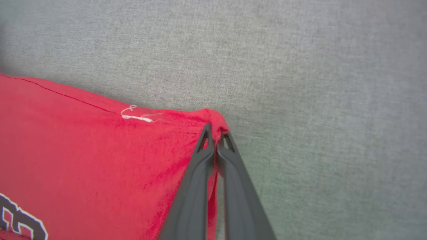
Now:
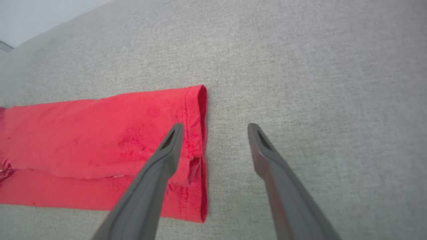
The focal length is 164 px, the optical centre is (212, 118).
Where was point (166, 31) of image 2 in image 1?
[165, 95]
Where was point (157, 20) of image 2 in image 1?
[151, 53]
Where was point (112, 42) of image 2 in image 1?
[74, 70]
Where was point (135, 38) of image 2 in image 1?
[112, 81]
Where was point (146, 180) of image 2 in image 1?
on the gripper
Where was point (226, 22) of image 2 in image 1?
[270, 125]
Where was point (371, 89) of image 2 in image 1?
out of view
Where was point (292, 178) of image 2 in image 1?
on the gripper
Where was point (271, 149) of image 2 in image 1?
on the gripper
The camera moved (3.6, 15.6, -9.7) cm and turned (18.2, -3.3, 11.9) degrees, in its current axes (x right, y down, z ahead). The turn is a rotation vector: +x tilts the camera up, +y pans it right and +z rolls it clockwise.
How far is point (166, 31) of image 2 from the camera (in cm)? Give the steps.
In image 1: (165, 95)
Lens distortion: small
Without the rotation = (165, 95) rotated by (-18.2, 3.3, -11.9) degrees = (176, 156)
Parallax in y = 156 - 31 = 125 px
Pixels from centre = 156 - 118 = 38 px
Depth = (focal length · move down - pixels from centre · move ahead) / parallax = (164 · 15.6 - 38 · (-9.7)) / 125 = (2558.4 - (-368.6)) / 125 = 2927 / 125 = 23.4 cm
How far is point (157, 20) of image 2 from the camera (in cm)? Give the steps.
In image 1: (151, 53)
Lens distortion: small
Without the rotation = (151, 53) rotated by (-18.2, 3.3, -11.9) degrees = (159, 120)
Parallax in y = 120 - 20 = 100 px
Pixels from centre = 120 - 118 = 2 px
Depth = (focal length · move down - pixels from centre · move ahead) / parallax = (164 · 15.6 - 2 · (-9.7)) / 100 = (2558.4 - (-19.4)) / 100 = 2577.8 / 100 = 25.8 cm
